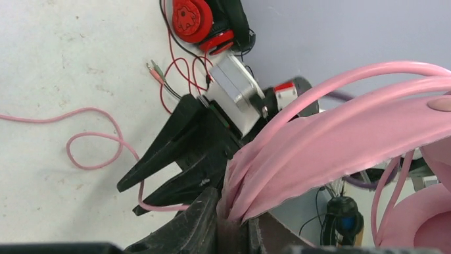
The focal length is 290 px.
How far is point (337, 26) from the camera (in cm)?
66.7
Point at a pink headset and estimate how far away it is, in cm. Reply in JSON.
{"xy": [365, 131], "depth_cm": 10.4}
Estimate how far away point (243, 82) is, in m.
0.24
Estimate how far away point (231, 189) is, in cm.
11.2
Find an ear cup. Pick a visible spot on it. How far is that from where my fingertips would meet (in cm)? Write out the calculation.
Where the fingertips would meet: pixel (233, 193), depth ≈ 14.9 cm
Ear cup: pixel (192, 18), depth ≈ 54.4 cm
Forward = object depth - fingertip depth = 54.4 - 14.9 = 39.5 cm
Right of the fingertips ≈ -9.1 cm
Down from the fingertips ≈ -29.2 cm
Distance = sqrt(forward^2 + right^2 + down^2) = sqrt(39.5^2 + (-9.1)^2 + (-29.2)^2) = 50.0 cm
